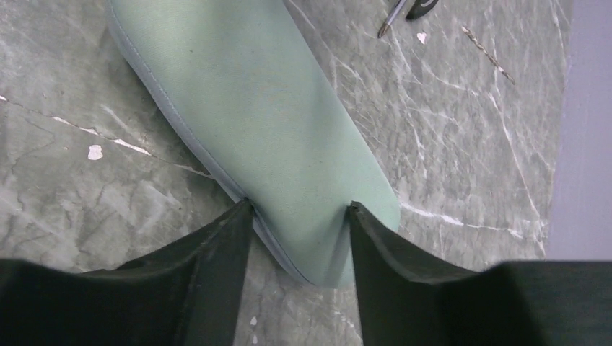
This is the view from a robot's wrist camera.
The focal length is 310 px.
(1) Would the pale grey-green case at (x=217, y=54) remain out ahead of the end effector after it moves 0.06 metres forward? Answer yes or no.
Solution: no
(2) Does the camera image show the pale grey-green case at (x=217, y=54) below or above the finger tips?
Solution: The pale grey-green case at (x=217, y=54) appears above the finger tips in the camera image.
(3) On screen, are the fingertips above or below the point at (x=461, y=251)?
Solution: In the shot, the fingertips are above the point at (x=461, y=251).
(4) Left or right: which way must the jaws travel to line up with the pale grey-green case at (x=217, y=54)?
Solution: Confirmed: left.
